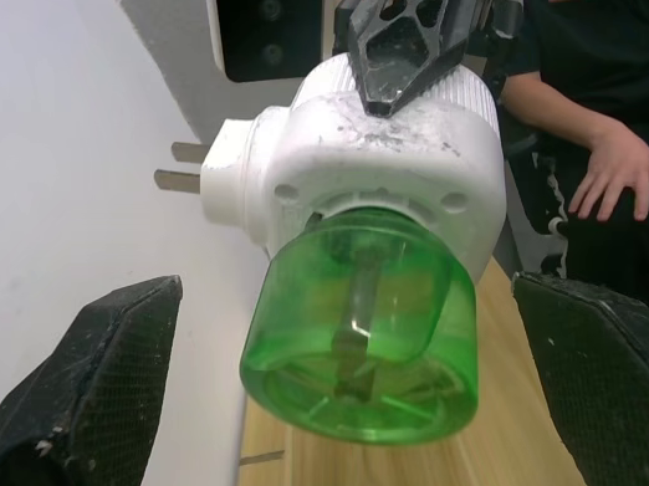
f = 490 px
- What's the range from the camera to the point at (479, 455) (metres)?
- Approximately 0.338 metres
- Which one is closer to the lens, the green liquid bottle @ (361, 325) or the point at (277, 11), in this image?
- The green liquid bottle @ (361, 325)
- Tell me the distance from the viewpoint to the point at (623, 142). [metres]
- Approximately 0.820 metres
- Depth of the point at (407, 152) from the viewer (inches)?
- Approximately 3.6 inches
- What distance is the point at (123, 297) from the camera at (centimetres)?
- Approximately 8.1 centimetres
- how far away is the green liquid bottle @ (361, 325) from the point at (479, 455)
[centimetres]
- Approximately 30.5 centimetres
